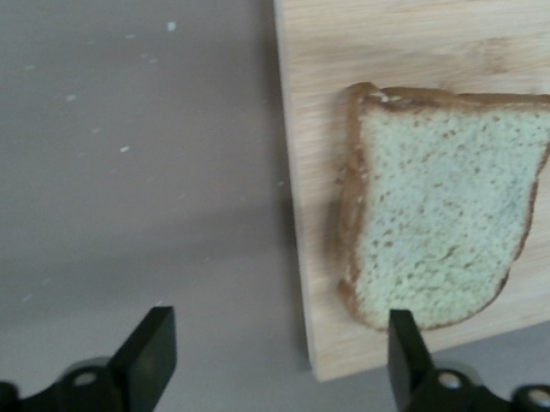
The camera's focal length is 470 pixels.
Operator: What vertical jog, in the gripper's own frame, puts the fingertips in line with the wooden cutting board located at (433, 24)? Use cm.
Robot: Up 11.7cm
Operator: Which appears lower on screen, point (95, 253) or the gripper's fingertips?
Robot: The gripper's fingertips
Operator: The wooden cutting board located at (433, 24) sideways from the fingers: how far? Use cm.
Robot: Right 6.9cm
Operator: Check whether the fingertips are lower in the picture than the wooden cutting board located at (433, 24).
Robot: Yes
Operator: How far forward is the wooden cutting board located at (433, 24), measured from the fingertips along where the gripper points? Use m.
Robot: 0.076m
